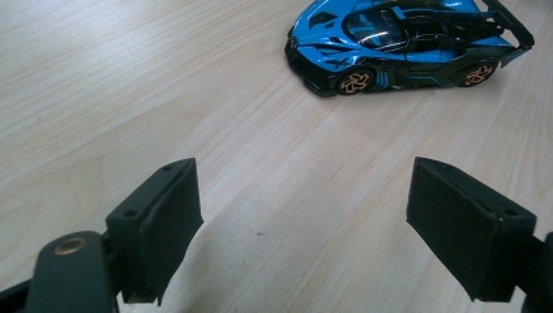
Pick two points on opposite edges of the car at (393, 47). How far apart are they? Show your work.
True size ≈ 14.9 cm
Edge pixels: (286, 47), (531, 47)
Size in the image = 531 - 286 = 245 px
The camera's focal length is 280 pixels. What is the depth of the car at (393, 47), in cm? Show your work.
Distance = focal length × true size / size in the image = 280 × 14.9 / 245 = 17.0 cm
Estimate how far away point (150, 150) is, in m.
0.140
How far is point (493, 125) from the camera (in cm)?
18.2
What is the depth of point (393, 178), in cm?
15.2
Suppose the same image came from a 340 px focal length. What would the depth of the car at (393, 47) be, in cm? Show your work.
Distance = focal length × true size / size in the image = 340 × 14.9 / 245 = 20.7 cm
